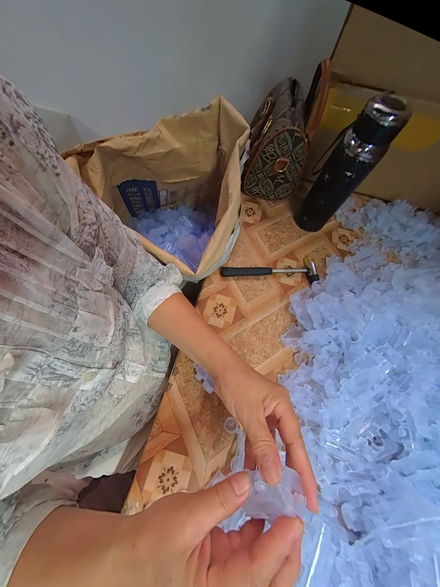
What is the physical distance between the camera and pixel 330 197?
38.2 cm

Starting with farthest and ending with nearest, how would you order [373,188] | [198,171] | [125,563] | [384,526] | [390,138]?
[198,171] > [373,188] > [390,138] > [384,526] > [125,563]

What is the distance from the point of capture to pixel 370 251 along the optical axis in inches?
17.61

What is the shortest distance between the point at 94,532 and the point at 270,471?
0.18 meters

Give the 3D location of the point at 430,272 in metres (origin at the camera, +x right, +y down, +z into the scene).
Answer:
(0.442, -0.044, 0.398)

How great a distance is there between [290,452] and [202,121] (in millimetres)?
724

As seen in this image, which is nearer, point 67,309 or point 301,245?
point 67,309

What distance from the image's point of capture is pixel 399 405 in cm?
26.0

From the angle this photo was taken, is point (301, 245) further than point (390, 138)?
Yes

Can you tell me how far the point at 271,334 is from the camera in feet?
1.19

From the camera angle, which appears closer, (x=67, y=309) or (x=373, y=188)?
(x=67, y=309)

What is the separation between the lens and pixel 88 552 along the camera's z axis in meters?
0.16

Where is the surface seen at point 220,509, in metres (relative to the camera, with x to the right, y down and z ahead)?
(0.000, 0.178, 0.156)

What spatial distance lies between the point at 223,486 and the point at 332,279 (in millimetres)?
362

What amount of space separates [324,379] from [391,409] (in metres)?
0.09

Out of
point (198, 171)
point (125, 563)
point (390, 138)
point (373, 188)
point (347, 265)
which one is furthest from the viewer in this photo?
point (198, 171)

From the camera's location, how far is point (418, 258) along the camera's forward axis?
43.9 cm

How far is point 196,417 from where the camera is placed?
0.30 metres

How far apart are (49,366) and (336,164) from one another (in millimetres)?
499

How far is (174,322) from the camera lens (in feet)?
0.90

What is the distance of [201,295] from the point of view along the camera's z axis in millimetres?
379

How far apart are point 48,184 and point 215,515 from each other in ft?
0.99

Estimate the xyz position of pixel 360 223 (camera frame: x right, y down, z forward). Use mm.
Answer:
(361, -180, 486)
